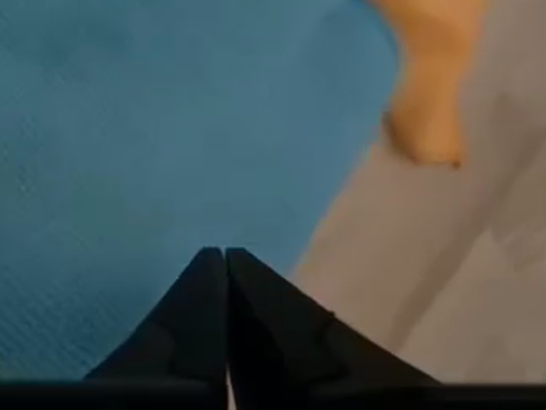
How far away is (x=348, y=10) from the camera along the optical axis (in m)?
0.241

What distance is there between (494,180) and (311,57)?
151 millimetres

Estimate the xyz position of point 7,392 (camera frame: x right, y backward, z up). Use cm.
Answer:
(-1.7, -3.3, -1.2)

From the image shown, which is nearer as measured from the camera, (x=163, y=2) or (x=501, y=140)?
(x=163, y=2)

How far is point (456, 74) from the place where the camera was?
0.291 m

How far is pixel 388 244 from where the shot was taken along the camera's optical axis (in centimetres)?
27.4

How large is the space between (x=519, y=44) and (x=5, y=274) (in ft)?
1.037

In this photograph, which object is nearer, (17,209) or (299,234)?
(17,209)

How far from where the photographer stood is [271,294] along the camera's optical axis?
83 mm

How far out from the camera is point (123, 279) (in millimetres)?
160

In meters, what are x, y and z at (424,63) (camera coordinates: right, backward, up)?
(0.074, -0.284, 0.071)

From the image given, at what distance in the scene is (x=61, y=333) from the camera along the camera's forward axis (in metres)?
0.145

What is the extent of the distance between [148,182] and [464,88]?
206 mm

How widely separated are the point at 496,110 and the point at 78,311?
0.264 m

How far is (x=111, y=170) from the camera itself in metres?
0.167

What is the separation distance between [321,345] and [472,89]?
0.278 meters

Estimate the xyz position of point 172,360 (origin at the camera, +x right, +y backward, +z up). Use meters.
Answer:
(-0.012, -0.061, -0.018)

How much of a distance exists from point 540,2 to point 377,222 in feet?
0.634

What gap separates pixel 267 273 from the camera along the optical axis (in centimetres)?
9.2

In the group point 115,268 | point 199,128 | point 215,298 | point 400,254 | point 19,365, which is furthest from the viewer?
point 400,254

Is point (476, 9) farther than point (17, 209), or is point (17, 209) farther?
point (476, 9)

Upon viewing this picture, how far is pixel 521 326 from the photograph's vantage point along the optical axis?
0.330 metres

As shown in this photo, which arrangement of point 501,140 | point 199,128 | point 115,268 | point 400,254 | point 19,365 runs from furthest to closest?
point 501,140 > point 400,254 > point 199,128 > point 115,268 > point 19,365
